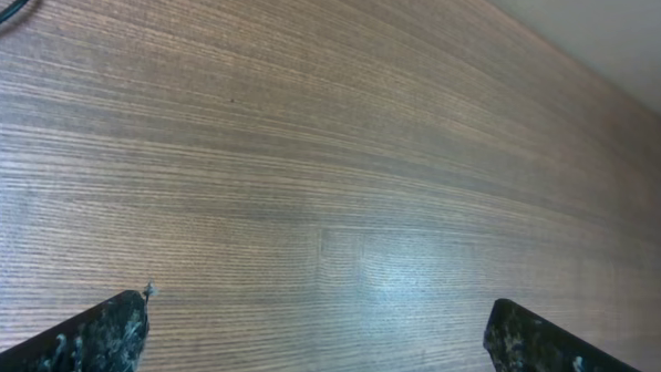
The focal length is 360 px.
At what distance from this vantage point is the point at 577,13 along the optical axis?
0.445 metres

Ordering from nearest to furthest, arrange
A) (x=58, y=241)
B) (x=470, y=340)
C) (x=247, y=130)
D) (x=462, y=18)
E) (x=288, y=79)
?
1. (x=58, y=241)
2. (x=247, y=130)
3. (x=288, y=79)
4. (x=470, y=340)
5. (x=462, y=18)

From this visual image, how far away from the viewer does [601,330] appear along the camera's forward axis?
453 mm

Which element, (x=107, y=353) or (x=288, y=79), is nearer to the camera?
(x=107, y=353)

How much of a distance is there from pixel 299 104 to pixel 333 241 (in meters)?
0.101

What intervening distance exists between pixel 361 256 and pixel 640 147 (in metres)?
0.625

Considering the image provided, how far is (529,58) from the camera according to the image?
1.478ft

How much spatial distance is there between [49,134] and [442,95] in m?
0.306

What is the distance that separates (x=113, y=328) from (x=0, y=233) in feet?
0.428

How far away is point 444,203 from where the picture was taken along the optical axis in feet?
1.069

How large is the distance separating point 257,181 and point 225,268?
2.27 inches

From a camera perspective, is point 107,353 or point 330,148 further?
point 330,148

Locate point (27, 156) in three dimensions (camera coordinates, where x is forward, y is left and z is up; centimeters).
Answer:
(16.8, 14.7, 1.4)

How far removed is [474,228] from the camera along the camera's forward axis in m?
0.344

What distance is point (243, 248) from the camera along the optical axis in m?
0.220

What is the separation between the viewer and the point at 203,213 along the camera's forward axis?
0.689 feet

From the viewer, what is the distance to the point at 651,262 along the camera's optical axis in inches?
22.49

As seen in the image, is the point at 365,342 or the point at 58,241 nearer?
the point at 58,241

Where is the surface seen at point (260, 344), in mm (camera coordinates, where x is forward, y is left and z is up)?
(218, 43, -97)

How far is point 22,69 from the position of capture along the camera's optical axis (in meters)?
0.172

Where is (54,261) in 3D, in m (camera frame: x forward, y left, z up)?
(0.169, 0.133, -0.037)

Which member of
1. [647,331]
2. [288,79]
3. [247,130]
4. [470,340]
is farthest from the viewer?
[647,331]

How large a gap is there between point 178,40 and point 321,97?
103mm
